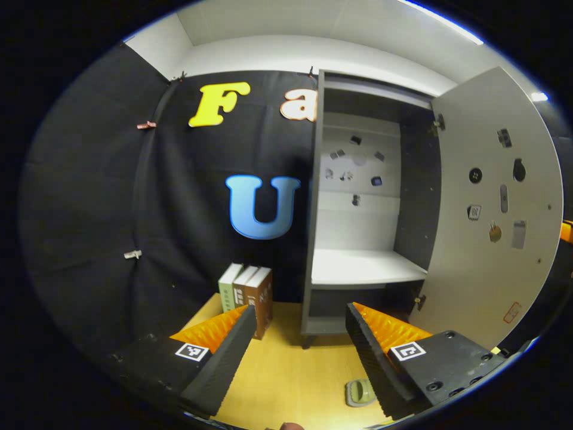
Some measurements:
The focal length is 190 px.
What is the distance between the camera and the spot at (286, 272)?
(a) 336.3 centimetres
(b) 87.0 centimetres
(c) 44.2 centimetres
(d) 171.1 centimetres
(b)
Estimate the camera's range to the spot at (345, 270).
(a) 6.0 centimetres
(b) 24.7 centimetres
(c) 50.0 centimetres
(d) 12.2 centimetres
(c)
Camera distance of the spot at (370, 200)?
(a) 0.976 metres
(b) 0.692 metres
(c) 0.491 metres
(b)
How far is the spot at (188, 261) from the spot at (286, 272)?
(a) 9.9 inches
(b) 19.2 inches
(b)
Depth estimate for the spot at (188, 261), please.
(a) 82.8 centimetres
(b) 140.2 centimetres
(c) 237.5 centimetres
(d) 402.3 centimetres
(a)
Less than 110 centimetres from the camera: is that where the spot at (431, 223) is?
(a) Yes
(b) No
(a)
